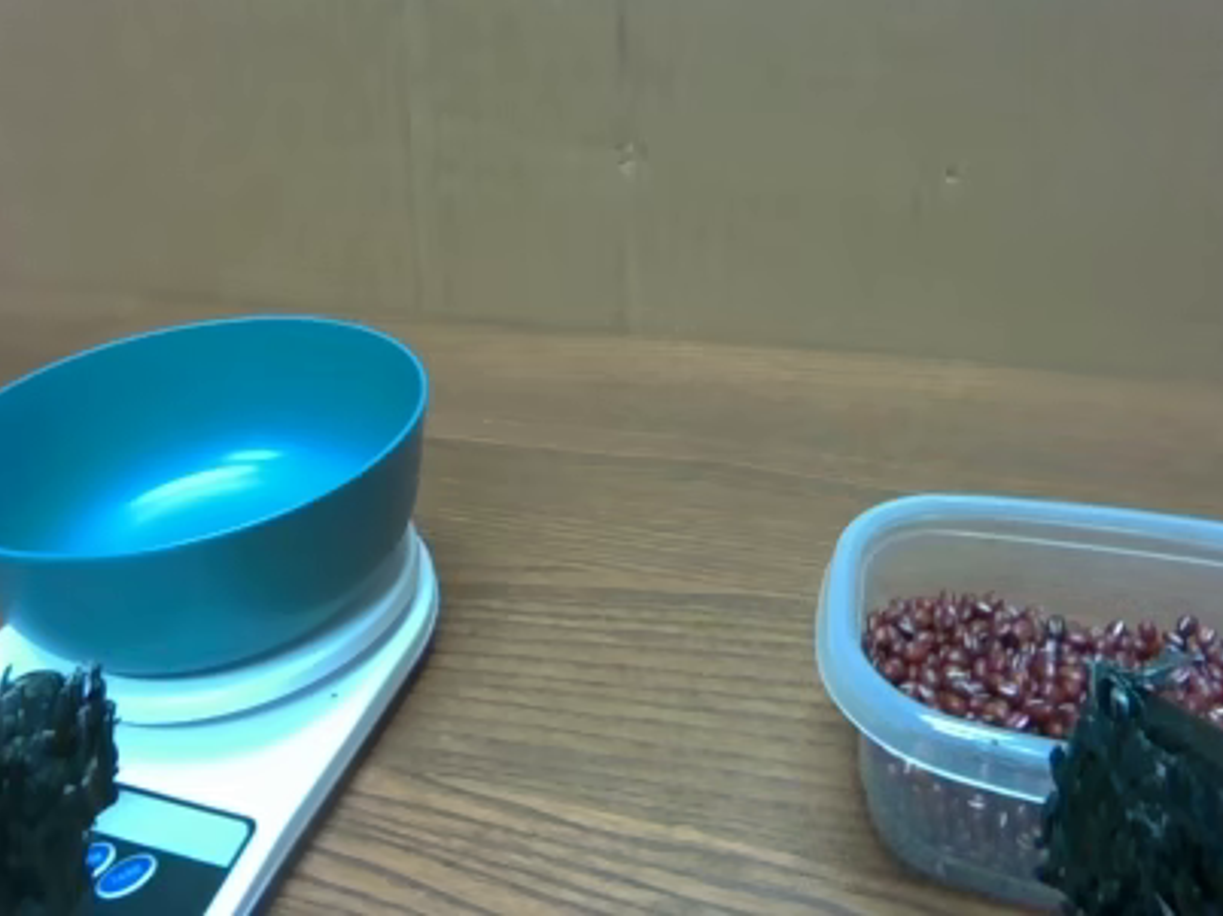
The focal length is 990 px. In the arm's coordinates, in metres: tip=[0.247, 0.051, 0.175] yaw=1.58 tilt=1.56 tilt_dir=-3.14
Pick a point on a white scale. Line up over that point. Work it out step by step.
White scale: at (244, 737)
Going straight down, the gripper lands: below the picture
Offset right in the picture: about -0.117 m
Offset up in the picture: about 0.159 m
Picture right, in the arm's axes = (cos(yaw), sin(yaw)) = (cos(1.58), sin(1.58)) = (-0.009, 1.000)
Picture up, in the arm's axes = (-sin(yaw), cos(yaw)) = (-1.000, -0.009)
Move = offset right * picture right + offset up * picture up = -0.117 * (-0.009, 1.000) + 0.159 * (-1.000, -0.009) = (-0.158, -0.118) m
Goal = tip + move = (0.247, 0.051) + (-0.158, -0.118) = (0.089, -0.067) m
Distance to move = sqrt((-0.158)^2 + (-0.118)^2) = 0.197 m
Lined up before moving (within 0.02 m)? 0.197 >= 0.02, so no
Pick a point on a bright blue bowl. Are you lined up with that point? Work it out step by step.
Bright blue bowl: at (168, 491)
Going straight down, the gripper lands: below the picture
Offset right in the picture: about -0.180 m
Offset up in the picture: about 0.270 m
Picture right, in the arm's axes = (cos(yaw), sin(yaw)) = (cos(1.58), sin(1.58)) = (-0.009, 1.000)
Picture up, in the arm's axes = (-sin(yaw), cos(yaw)) = (-1.000, -0.009)
Move = offset right * picture right + offset up * picture up = -0.180 * (-0.009, 1.000) + 0.270 * (-1.000, -0.009) = (-0.268, -0.182) m
Goal = tip + move = (0.247, 0.051) + (-0.268, -0.182) = (-0.021, -0.131) m
Distance to move = sqrt((-0.268)^2 + (-0.182)^2) = 0.324 m
Lined up (within 0.02 m)? 0.324 >= 0.02, so no
